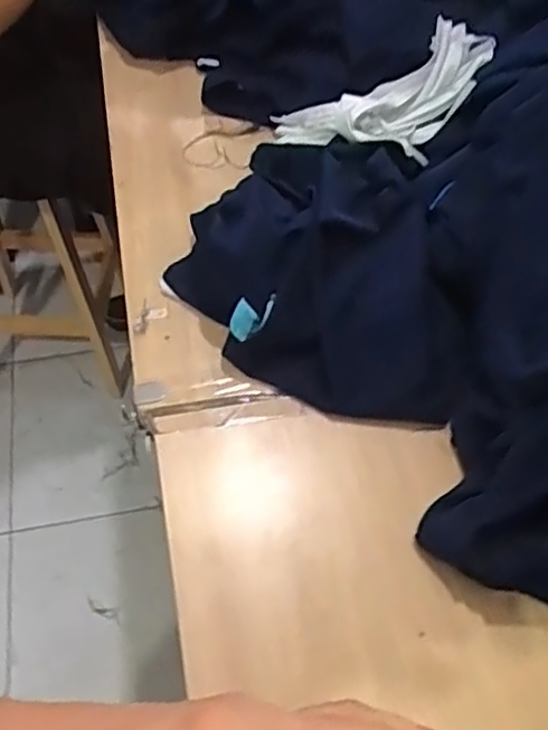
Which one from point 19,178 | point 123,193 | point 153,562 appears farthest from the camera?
point 153,562

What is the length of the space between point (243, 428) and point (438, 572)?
0.197 meters

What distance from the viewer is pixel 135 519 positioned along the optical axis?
1.462 m

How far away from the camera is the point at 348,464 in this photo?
63.1cm

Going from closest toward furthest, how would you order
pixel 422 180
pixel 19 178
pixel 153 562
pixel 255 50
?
pixel 422 180
pixel 255 50
pixel 19 178
pixel 153 562

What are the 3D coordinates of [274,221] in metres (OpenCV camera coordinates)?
(0.001, -0.133, 0.670)

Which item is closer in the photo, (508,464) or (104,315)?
(508,464)

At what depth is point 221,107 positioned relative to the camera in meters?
0.892

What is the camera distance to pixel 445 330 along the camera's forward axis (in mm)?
647

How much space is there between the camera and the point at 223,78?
0.913 m

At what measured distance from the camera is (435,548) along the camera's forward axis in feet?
1.878

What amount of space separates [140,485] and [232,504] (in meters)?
0.935

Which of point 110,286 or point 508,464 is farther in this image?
point 110,286

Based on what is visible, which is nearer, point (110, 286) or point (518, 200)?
point (518, 200)

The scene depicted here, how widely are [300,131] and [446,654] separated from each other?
1.804 feet

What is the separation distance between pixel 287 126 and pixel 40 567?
100.0 cm

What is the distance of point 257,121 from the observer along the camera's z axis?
88.0 centimetres

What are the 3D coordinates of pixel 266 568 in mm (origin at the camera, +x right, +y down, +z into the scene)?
(-6, 159, 582)

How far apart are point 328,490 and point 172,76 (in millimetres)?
636

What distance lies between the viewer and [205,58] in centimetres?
93.0

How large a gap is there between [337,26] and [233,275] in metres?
0.392

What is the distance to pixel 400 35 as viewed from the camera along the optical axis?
2.610 feet

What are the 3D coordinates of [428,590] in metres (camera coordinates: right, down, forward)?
(0.116, 0.170, 0.566)
